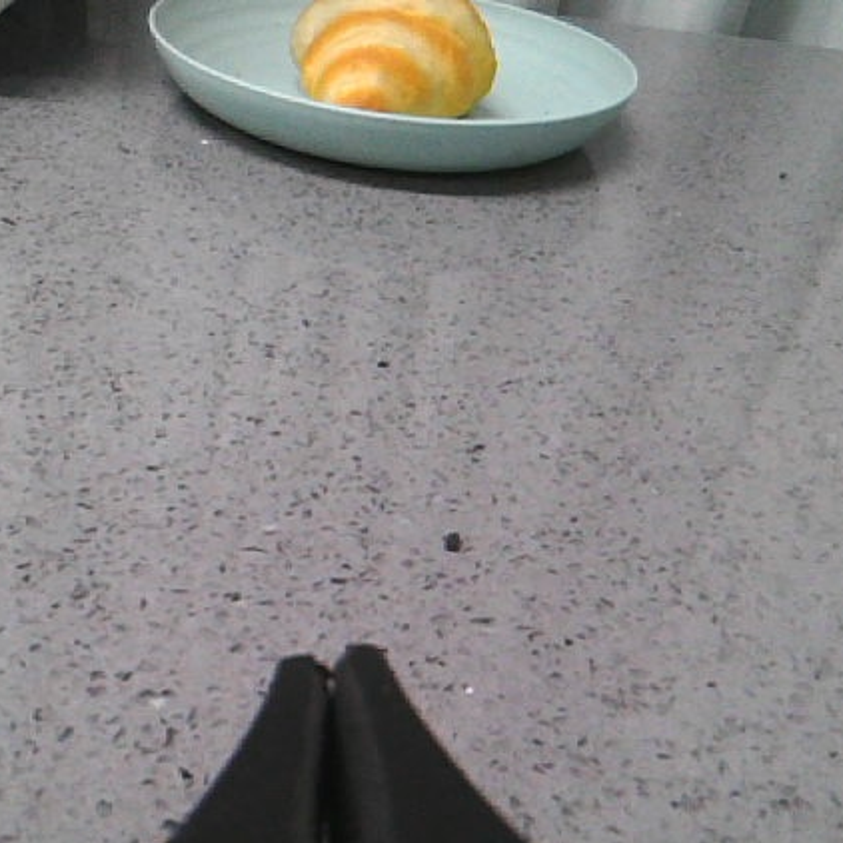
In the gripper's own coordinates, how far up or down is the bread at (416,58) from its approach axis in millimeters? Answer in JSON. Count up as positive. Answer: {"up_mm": 82}
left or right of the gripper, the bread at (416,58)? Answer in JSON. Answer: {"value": "right"}
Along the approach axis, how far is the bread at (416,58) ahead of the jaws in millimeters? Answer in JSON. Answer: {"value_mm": 298}
